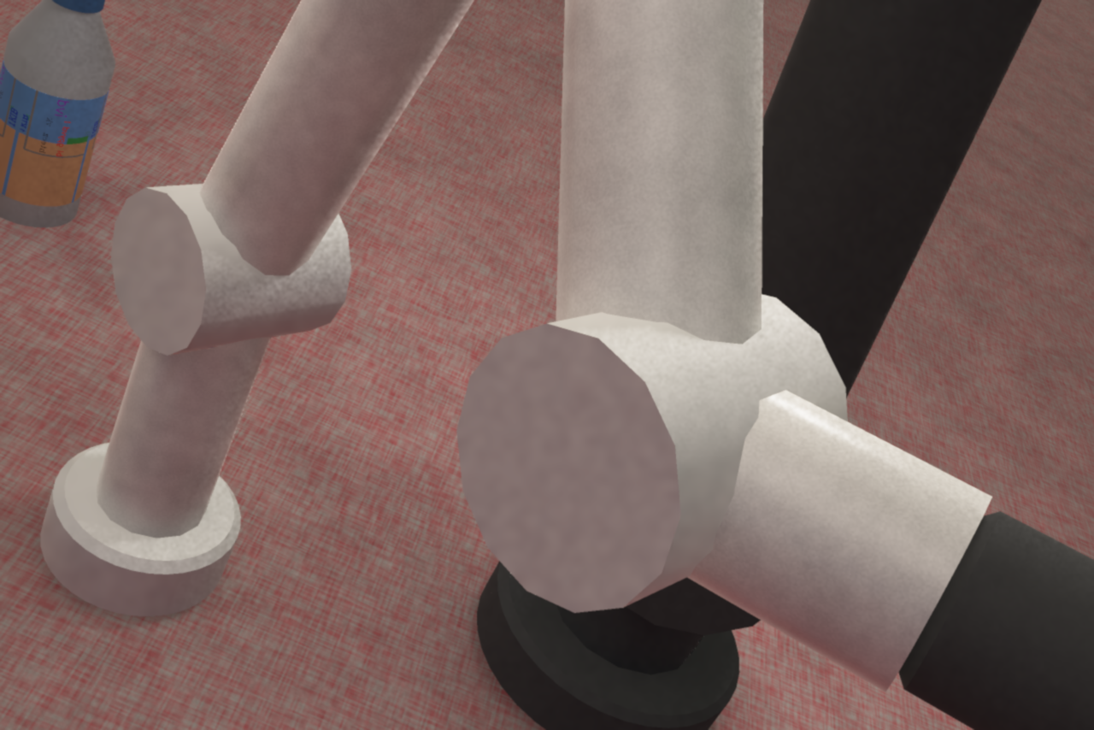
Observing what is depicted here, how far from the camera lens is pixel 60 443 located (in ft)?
2.08

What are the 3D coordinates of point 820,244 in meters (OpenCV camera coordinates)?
(0.104, -0.046, 0.501)

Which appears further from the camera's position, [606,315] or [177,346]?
[177,346]

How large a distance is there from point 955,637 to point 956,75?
26.5 centimetres

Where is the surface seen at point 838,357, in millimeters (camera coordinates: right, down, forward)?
(117, -3, 528)

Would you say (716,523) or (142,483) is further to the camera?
(142,483)

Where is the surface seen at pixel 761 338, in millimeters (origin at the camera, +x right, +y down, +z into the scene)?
(48, -6, 295)

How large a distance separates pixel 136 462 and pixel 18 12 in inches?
21.26

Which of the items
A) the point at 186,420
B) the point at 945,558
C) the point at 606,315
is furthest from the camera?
the point at 186,420

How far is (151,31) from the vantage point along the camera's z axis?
39.64 inches

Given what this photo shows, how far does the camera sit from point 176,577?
56.0cm

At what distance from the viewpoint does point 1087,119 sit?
6.846 ft

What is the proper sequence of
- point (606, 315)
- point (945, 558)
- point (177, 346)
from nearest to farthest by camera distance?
point (945, 558) → point (606, 315) → point (177, 346)

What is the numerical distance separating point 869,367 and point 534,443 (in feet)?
2.70

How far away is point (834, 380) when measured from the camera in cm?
30.5

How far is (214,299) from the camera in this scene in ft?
1.55

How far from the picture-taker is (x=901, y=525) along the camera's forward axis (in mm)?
265

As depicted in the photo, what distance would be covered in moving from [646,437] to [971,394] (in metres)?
0.91

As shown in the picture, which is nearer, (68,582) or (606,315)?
(606,315)

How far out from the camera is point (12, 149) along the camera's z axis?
72.8 cm

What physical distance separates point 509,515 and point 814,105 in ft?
0.84

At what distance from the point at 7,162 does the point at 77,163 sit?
37mm

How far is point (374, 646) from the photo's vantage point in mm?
614
